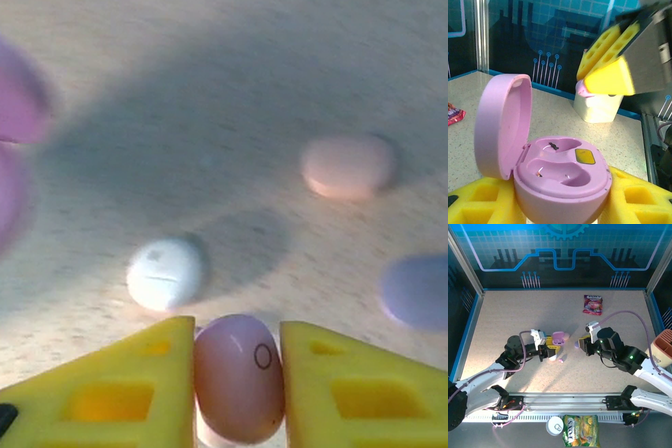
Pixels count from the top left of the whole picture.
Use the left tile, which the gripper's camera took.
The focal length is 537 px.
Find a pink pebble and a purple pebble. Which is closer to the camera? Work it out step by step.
Pink pebble: at (347, 165), depth ~ 34.9 cm
Purple pebble: at (436, 288), depth ~ 29.7 cm
Comparison: 29.7 < 34.9
Closer to the camera: purple pebble
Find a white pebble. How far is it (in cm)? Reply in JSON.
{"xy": [165, 272], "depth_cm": 34.4}
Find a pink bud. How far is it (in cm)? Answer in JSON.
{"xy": [236, 383], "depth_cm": 8.5}
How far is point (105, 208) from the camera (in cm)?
40.5
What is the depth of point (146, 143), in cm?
42.8
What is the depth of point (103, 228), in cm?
39.6
